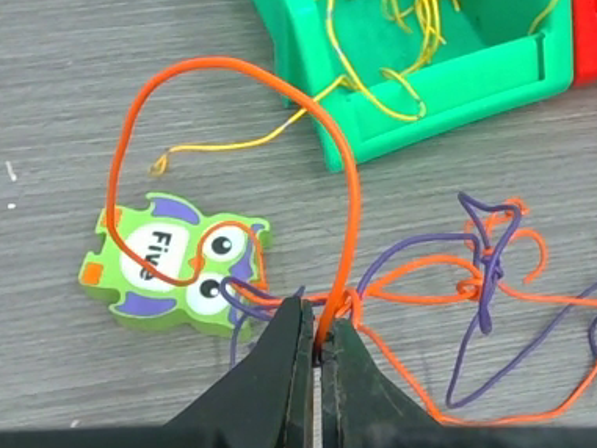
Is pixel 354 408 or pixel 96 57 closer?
pixel 354 408

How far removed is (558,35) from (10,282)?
25.5 cm

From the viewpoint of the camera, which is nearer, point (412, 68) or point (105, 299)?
point (105, 299)

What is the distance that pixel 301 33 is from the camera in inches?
10.02

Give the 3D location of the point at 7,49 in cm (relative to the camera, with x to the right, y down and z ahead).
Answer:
(-14.2, -8.5, 34.0)

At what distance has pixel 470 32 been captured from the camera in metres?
0.347

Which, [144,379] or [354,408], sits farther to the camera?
[144,379]

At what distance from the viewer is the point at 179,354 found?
0.901 feet

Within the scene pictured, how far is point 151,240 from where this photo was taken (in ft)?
0.905

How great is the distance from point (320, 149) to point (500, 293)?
10.5 centimetres

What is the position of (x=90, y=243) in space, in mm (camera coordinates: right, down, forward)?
(-89, 9, 295)

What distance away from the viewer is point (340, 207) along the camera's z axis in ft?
1.000

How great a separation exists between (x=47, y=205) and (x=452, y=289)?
180 mm

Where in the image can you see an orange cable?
(351, 207)

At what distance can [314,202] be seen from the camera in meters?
0.306

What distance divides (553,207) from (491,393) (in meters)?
0.094

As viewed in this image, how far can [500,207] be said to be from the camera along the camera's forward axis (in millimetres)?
297

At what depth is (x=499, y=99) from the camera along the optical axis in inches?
11.49
